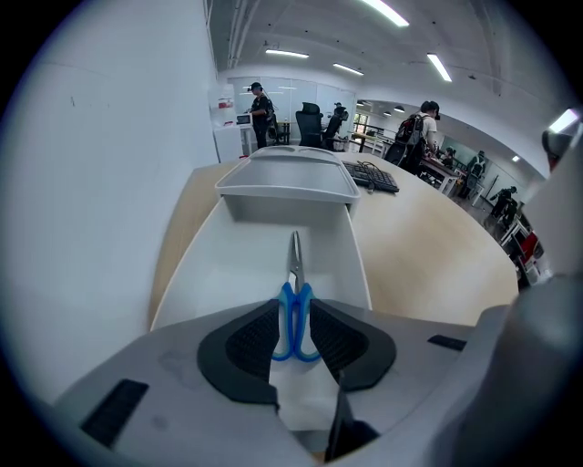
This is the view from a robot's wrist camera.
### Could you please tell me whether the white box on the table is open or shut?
The white box is open.

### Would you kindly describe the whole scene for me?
A gripper is positioned over a light wooden table beside a white wall, with a white box holding a pair of scissors in front of it. A dark keyboard also rests on the table. Behind it is a bright, office-like room with long ceiling lights, chairs, desks and a few people standing.

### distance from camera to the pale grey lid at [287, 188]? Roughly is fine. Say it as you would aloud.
Fifteen centimetres.

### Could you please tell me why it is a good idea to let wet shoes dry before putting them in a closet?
Letting them dry first helps prevent mould and unpleasant smells.

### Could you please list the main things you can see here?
I can see a gripper, a white box, blue-handled scissors, a dark keyboard, a wooden table, office chairs, ceiling lights and some people.

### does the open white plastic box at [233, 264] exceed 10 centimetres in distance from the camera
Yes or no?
Yes.

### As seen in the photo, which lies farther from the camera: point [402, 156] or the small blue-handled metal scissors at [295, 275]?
Point [402, 156].

